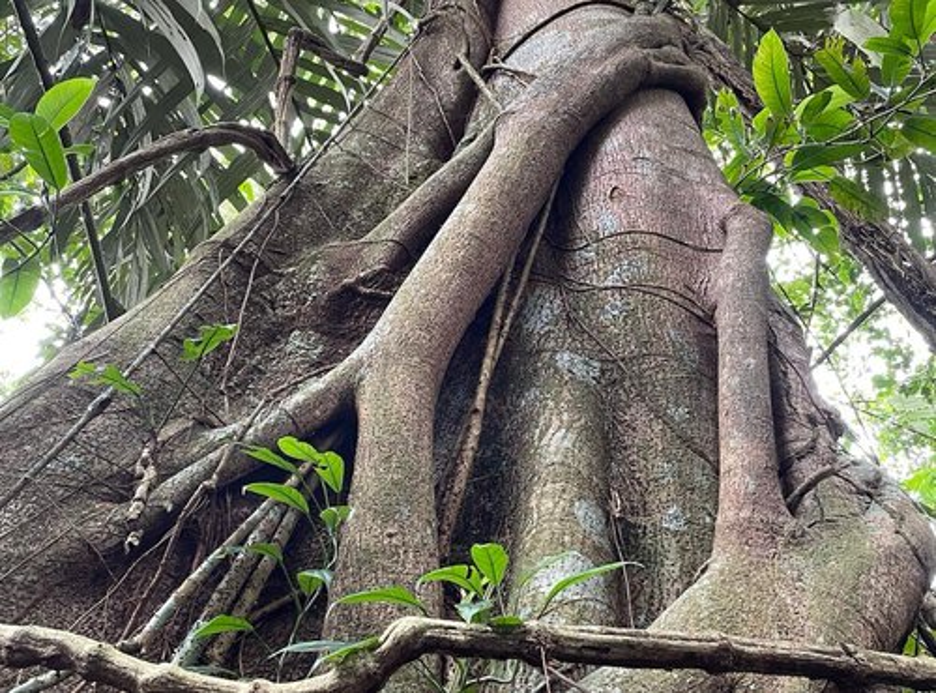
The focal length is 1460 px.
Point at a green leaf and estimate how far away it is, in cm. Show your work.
Position in the image: (386, 598)
Edges: (337, 600), (422, 604)
Span in the image = sqrt((422 - 337)^2 + (604 - 600)^2) = 85 px
Physical span: about 11.4 cm
Depth = focal length * physical span / span in the image = 1460 * 11.4 / 85 = 195.8 cm
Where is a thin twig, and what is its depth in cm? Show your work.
Position in the image: (848, 332)
Edges: (811, 369), (882, 296)
Span in the image = sqrt((882 - 811)^2 + (369 - 296)^2) = 102 px
Physical span: about 28.5 cm
Depth = focal length * physical span / span in the image = 1460 * 28.5 / 102 = 407.9 cm
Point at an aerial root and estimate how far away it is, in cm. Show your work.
Position in the image: (747, 388)
Edges: (744, 205), (751, 549)
Span in the image = sqrt((751 - 744)^2 + (549 - 205)^2) = 344 px
Physical span: about 61.1 cm
Depth = focal length * physical span / span in the image = 1460 * 61.1 / 344 = 259.3 cm
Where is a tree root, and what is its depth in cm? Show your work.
Position in the image: (455, 304)
Edges: (326, 630), (596, 34)
Span in the image = sqrt((596 - 326)^2 + (630 - 34)^2) = 654 px
Physical span: about 124.3 cm
Depth = focal length * physical span / span in the image = 1460 * 124.3 / 654 = 277.5 cm
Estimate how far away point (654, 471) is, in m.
2.626
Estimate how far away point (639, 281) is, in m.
2.987
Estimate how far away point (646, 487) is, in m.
2.605
